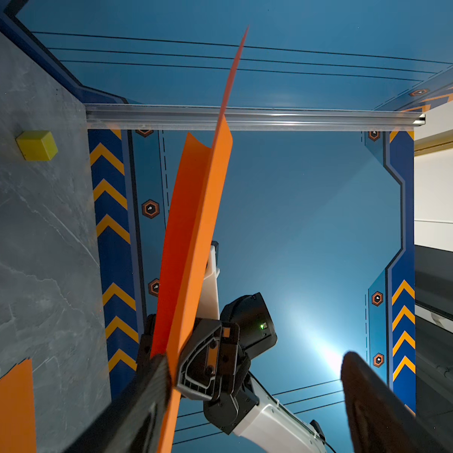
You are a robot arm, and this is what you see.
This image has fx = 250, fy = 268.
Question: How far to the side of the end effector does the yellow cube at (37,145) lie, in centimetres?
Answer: 29.1 cm to the left

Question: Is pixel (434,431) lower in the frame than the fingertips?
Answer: yes

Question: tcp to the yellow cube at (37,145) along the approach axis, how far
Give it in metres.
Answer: 0.281 m

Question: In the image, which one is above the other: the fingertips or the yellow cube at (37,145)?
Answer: the yellow cube at (37,145)

